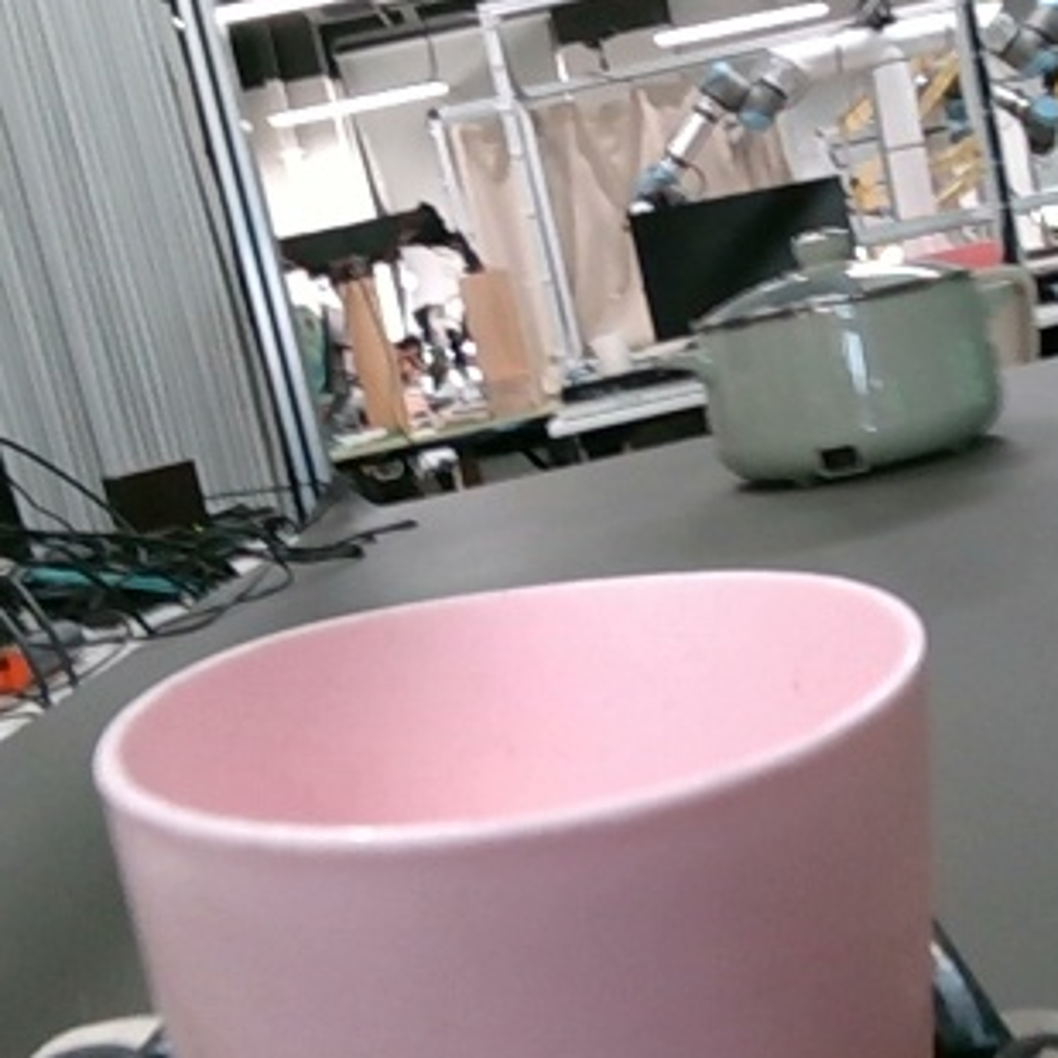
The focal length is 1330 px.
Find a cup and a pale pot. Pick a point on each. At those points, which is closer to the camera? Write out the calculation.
Cup: at (532, 980), depth ~ 8.4 cm
Pale pot: at (847, 374), depth ~ 101.3 cm
Depths: 8.4 < 101.3
Answer: cup
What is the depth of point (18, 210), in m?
2.695
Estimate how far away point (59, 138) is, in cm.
268.6
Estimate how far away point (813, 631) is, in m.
0.131
